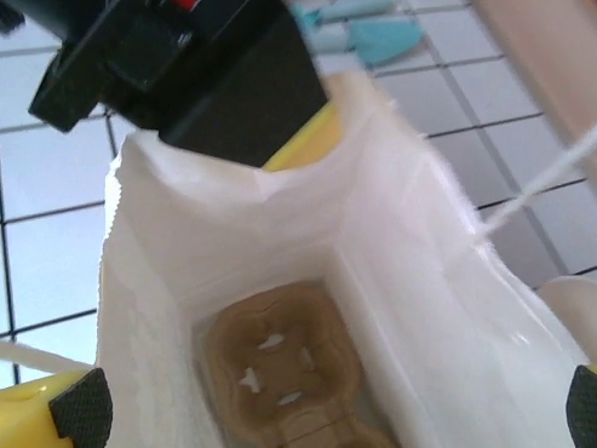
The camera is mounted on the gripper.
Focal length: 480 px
The distance between the lens and the surface at column 495, row 23 is 65 centimeters.
The distance between the lens and the surface at column 535, row 0 is 60 centimeters.
The distance between the lens and the surface at column 522, row 224 is 50 centimeters.
The distance between the lens and the surface at column 373, row 162 is 21 centimeters.
The distance between the lens and the surface at column 246, row 79 is 15 centimeters.
The distance between the lens and the surface at column 527, row 23 is 62 centimeters.
The camera is separated from the surface at column 93, row 149 by 47 centimeters.
